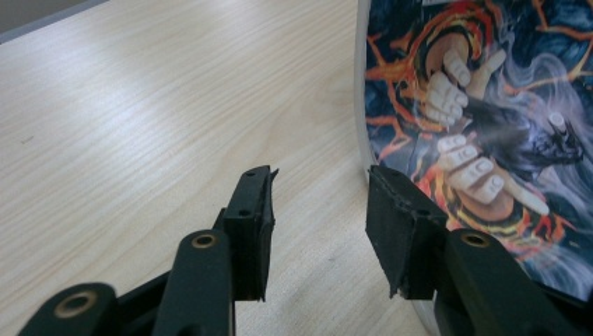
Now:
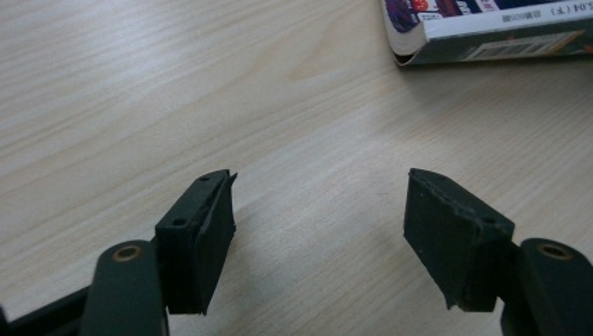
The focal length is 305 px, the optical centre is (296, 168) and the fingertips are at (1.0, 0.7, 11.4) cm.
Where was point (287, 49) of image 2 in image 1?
[242, 150]
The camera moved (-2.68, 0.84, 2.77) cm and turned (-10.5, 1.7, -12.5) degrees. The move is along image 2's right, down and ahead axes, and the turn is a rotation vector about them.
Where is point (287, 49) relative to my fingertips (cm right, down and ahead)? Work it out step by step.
Same point in image 1: (242, 150)
Lens distortion: small
With the camera's turn undone = (242, 150) rotated by (10.5, -1.7, 12.5) degrees = (242, 80)
Parallax in x = 242 - 287 = -45 px
Pixels from centre = 242 - 296 = -54 px
Depth = (focal length · move right - pixels from centre · move ahead) / parallax = (305 · (-2.68) - (-54) · 2.77) / (-45) = (-817.4 - (-149.58)) / (-45) = -667.82 / (-45) = 14.8 cm
Right of the camera = (x - centre x) · depth / focal length = (287 - 296) · 14.8 / 305 = -0.4 cm
Down from the camera = (y - centre y) · depth / focal length = (49 - 168) · 14.8 / 305 = -5.8 cm
From the fingertips = (right, down, depth) - fingertips = (-0.4, -5.8, 14.8) - (1.0, 0.7, 11.4) = (-1.4, -6.5, 3.4) cm
Would closing now pinch that exact spot? no
